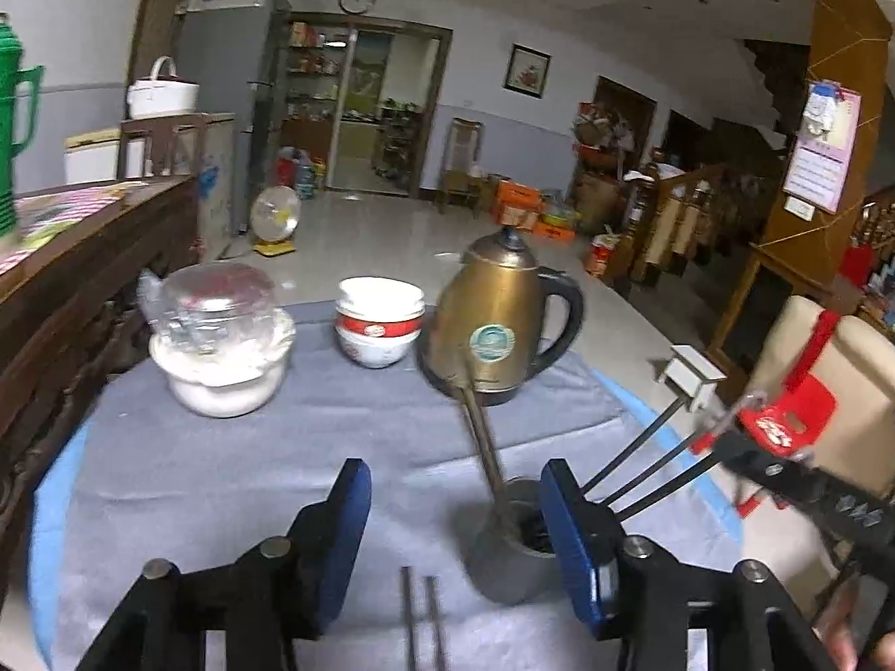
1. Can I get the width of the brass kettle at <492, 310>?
22.0 cm
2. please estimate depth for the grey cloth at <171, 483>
34.9 cm
